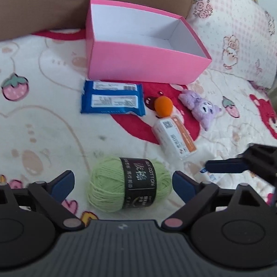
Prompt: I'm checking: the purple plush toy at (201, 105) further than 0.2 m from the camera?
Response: yes

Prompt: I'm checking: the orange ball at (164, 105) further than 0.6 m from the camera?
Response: no

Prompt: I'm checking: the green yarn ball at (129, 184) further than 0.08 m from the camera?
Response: yes

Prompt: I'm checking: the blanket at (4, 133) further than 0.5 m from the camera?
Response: no

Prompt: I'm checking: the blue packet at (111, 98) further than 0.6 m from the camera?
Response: no

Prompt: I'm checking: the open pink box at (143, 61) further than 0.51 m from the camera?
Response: no

